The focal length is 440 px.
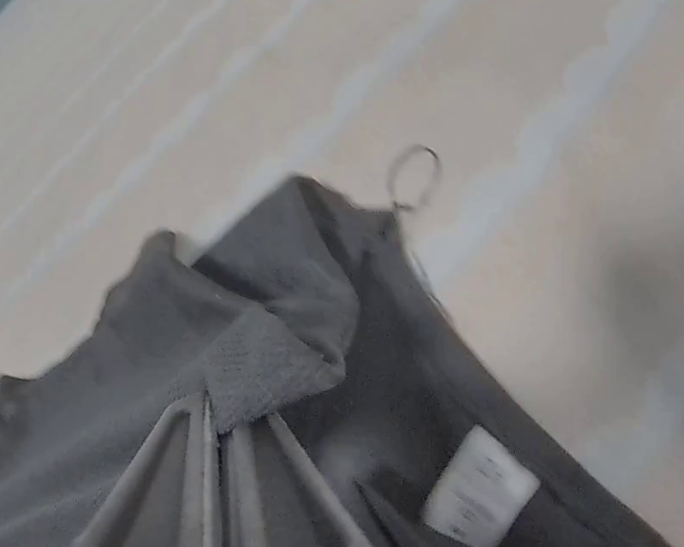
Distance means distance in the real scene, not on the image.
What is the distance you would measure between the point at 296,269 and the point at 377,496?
0.070m

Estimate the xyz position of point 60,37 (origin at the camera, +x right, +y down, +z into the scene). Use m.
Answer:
(-0.322, -0.272, 0.398)

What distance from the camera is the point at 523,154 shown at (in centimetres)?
14.3

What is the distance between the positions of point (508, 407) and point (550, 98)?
0.325 ft

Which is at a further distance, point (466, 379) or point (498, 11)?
point (498, 11)

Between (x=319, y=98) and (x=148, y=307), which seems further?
(x=319, y=98)

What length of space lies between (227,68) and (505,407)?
20.8cm

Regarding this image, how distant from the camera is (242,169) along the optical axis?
0.625ft

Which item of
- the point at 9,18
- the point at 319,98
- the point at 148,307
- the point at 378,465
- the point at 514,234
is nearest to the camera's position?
the point at 378,465

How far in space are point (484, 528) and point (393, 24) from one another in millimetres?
189

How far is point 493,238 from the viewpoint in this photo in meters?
0.139

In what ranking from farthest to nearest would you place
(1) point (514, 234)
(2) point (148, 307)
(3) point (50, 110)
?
(3) point (50, 110)
(2) point (148, 307)
(1) point (514, 234)

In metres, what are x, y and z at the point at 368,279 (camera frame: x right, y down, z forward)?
(0.008, 0.002, 0.142)

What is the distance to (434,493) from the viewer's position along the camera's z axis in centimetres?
11.3

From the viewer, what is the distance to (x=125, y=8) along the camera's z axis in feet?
1.084

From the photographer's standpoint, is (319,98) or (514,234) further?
(319,98)

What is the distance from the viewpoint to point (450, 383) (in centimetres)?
12.2

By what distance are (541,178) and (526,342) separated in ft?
0.165

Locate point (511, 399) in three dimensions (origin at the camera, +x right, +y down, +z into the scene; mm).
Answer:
(46, 34, 122)

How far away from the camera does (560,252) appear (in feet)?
0.426

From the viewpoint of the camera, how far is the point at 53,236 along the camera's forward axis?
234 millimetres

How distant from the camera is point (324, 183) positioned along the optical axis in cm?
17.1

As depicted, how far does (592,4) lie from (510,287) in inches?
4.47
